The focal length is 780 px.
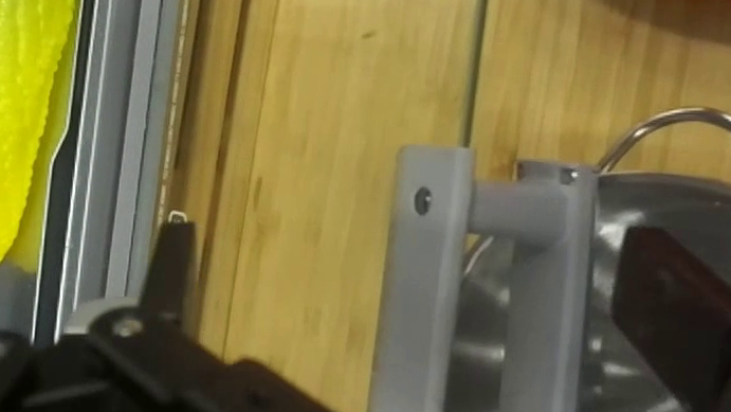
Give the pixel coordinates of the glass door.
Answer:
(362,15)

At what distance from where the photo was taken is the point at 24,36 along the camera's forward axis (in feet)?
1.111

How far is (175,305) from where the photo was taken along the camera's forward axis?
12.3 cm

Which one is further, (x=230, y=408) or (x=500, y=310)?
(x=500, y=310)

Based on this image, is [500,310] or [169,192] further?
[169,192]

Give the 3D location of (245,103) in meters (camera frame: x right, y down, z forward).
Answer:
(-0.057, -0.049, 0.365)

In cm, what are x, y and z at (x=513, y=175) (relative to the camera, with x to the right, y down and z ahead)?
(5.2, -1.1, 28.6)

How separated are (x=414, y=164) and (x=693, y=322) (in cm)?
7.8

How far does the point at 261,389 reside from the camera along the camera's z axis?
0.309 ft

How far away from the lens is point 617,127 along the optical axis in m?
0.266

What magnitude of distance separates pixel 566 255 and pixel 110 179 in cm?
20.4

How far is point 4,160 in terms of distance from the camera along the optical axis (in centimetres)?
35.4

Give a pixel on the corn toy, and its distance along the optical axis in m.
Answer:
(4, 110), 0.346 m

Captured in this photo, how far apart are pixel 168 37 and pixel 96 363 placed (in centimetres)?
24.1

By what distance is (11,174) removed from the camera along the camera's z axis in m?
0.359

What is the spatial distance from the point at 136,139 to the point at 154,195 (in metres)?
0.026

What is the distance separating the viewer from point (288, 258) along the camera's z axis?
34.5cm

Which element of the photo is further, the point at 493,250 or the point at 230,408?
the point at 493,250

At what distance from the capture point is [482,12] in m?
0.296
